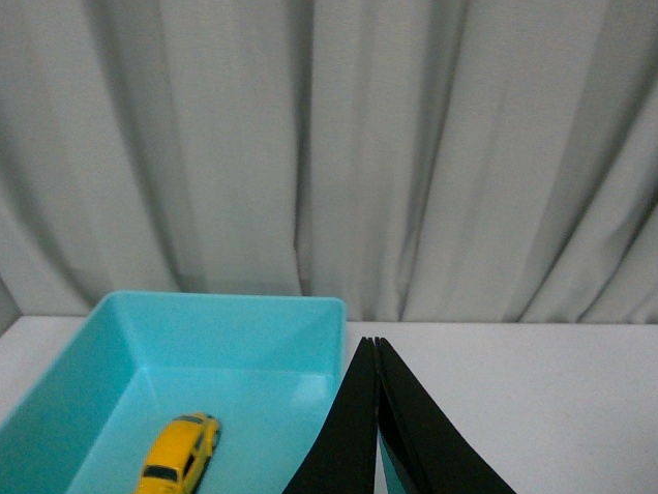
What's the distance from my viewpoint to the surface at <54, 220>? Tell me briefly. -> The range from the camera to the surface at <54, 220> is 443 millimeters.
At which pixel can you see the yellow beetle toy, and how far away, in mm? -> <181, 456>, 332 millimeters
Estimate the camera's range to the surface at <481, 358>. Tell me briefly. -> The camera sees the surface at <481, 358> at a depth of 485 millimeters.
